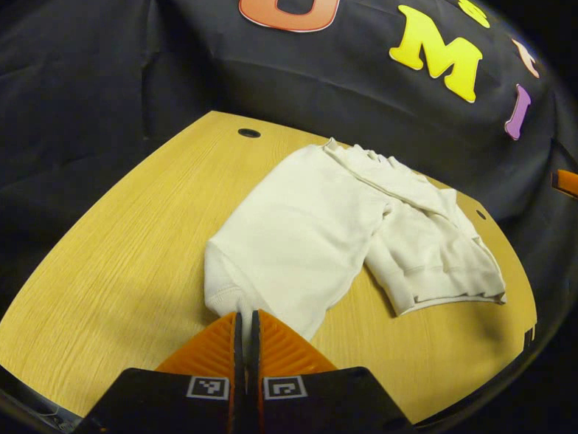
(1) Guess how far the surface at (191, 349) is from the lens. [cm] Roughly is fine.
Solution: Somewhere near 9 cm.
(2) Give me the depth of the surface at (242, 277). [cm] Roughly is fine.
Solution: Roughly 18 cm.
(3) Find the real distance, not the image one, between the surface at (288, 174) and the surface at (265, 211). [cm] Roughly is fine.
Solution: roughly 10 cm
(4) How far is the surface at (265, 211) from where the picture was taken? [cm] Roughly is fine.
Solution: It's roughly 26 cm from the lens.
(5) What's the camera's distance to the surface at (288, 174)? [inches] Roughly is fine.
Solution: Roughly 13 in.
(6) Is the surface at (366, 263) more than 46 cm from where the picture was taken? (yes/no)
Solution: no
